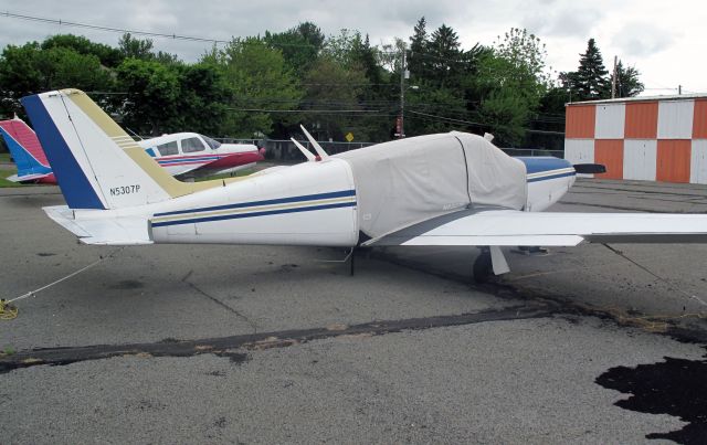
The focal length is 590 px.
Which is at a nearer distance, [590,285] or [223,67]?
[590,285]

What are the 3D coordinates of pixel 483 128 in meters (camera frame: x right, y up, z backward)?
(14.28, 10.33, -65.00)

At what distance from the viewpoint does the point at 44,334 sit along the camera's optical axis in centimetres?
609

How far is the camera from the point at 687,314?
22.9ft

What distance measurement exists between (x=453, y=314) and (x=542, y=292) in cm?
175

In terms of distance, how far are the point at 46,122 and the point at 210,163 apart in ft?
44.8

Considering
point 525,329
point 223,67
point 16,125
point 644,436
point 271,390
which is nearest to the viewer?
point 644,436

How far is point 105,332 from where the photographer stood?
6129mm

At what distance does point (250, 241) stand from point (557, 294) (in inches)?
163

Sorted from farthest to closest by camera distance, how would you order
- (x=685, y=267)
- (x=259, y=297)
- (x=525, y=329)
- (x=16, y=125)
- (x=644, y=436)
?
(x=16, y=125) → (x=685, y=267) → (x=259, y=297) → (x=525, y=329) → (x=644, y=436)

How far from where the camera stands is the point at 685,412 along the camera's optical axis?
4371 millimetres

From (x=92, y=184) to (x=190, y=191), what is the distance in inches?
45.8

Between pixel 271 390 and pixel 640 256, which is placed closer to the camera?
pixel 271 390

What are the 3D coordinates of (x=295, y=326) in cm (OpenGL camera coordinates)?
(-63, -114, -646)

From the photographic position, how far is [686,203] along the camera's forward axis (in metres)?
20.2

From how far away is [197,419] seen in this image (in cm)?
424

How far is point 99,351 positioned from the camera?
560 cm

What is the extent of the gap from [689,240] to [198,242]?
5.66 metres

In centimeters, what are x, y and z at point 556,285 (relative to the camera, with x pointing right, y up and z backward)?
(288, -89, -839)

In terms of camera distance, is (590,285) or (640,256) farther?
(640,256)

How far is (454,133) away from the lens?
30.5ft

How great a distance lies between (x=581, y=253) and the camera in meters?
10.9

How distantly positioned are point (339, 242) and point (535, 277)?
9.91 ft
